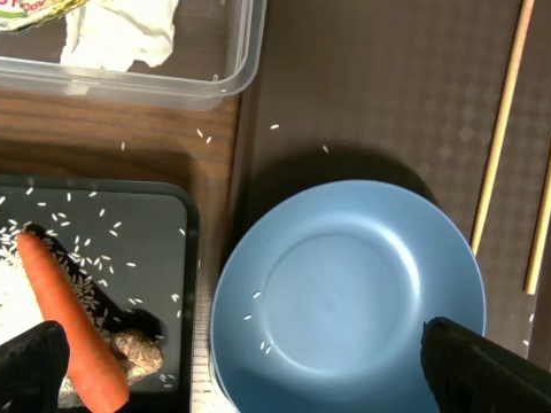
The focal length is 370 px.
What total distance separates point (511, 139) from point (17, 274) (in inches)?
16.44

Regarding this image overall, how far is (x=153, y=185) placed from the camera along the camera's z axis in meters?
0.278

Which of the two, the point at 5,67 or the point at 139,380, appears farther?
the point at 139,380

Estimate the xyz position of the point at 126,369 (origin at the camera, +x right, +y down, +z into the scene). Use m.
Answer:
(-0.106, 0.117, 0.256)

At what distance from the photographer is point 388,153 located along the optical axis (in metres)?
0.316

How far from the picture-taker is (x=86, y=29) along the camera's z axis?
0.247 metres

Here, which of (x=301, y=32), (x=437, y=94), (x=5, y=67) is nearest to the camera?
(x=5, y=67)

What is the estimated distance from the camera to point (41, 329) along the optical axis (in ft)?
0.268

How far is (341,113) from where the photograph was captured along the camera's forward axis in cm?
30.7

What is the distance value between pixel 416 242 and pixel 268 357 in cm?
14.9

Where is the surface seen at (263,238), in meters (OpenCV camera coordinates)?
(-0.009, 0.023, 0.271)

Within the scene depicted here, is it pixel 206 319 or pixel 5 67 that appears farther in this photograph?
pixel 206 319

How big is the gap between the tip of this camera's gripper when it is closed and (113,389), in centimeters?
19.1

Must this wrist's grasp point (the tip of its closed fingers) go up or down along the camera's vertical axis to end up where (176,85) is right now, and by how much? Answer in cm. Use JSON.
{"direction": "up", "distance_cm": 9.7}

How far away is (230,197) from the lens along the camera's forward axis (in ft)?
0.957

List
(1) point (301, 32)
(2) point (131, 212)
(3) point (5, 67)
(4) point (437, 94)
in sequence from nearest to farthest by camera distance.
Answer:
1. (3) point (5, 67)
2. (2) point (131, 212)
3. (1) point (301, 32)
4. (4) point (437, 94)

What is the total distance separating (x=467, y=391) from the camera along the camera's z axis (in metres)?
0.082

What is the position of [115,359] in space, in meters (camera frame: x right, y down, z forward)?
(-0.111, 0.107, 0.250)

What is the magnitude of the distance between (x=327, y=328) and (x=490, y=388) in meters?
0.247

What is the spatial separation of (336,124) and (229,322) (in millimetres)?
177

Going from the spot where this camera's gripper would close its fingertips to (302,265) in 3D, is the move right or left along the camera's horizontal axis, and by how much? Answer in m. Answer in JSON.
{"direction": "right", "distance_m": 0.030}

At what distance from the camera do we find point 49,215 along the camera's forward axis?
0.864 feet

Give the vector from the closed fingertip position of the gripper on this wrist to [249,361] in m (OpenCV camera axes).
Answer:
(-0.012, 0.087, 0.194)

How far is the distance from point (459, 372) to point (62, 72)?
0.225 metres

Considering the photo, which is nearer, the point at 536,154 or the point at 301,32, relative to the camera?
the point at 301,32

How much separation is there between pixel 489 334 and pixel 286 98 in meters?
0.273

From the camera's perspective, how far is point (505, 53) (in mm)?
335
